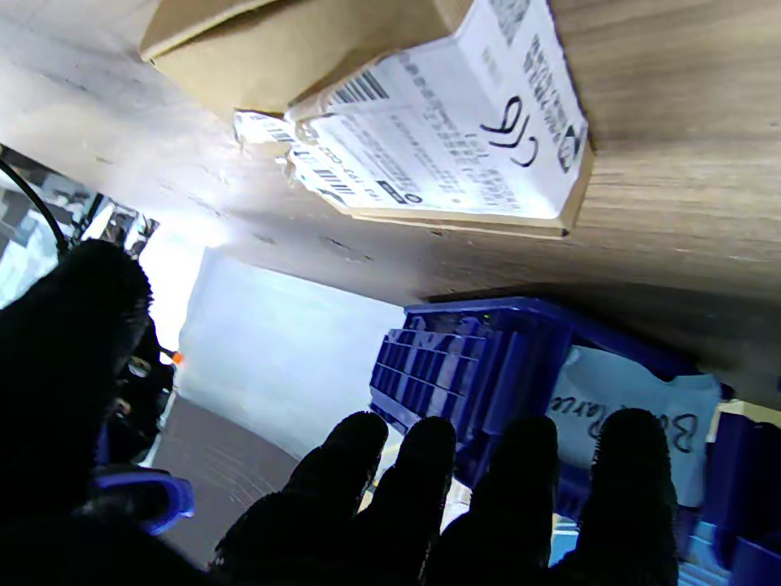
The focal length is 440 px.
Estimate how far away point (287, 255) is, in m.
0.65
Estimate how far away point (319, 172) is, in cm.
17.0
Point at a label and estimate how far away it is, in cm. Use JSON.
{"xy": [440, 130], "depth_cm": 11.6}
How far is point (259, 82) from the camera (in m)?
0.13
